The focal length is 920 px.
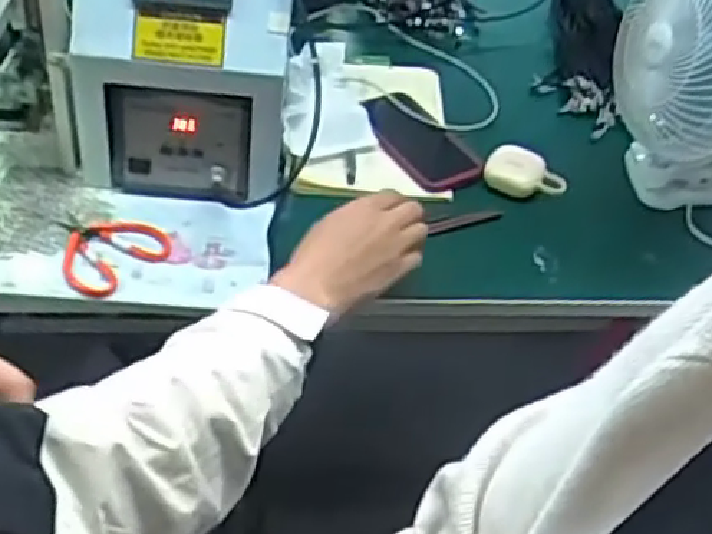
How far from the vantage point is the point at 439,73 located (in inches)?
43.66

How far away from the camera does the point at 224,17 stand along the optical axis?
814 mm

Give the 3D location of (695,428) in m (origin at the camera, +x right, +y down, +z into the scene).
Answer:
(0.092, 0.044, 0.247)

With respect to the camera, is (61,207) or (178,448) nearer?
(178,448)

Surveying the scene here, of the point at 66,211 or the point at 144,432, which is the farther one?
the point at 66,211

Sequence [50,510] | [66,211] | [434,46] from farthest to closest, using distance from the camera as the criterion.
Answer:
1. [434,46]
2. [66,211]
3. [50,510]

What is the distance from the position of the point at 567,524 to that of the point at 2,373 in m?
0.442

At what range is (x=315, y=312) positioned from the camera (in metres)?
0.700

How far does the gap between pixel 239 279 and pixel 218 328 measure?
20.7cm

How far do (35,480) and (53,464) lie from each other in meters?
0.018

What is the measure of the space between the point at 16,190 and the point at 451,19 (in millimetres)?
576

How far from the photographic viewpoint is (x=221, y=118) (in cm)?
87.4

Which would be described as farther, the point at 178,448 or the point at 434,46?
the point at 434,46

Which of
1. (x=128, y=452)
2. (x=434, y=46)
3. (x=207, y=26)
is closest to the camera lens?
(x=128, y=452)

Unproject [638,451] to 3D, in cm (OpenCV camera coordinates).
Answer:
(7.9, 5.2, 25.6)

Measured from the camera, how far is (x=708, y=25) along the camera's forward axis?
793 mm

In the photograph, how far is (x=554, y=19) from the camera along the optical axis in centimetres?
128.9

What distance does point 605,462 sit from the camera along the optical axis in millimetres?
261

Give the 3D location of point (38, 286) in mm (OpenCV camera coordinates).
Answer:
(-282, 17, 818)

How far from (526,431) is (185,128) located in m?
0.600

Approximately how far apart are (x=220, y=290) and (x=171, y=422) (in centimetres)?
28.2

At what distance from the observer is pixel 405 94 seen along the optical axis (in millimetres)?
1063

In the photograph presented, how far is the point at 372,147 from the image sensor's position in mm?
1011
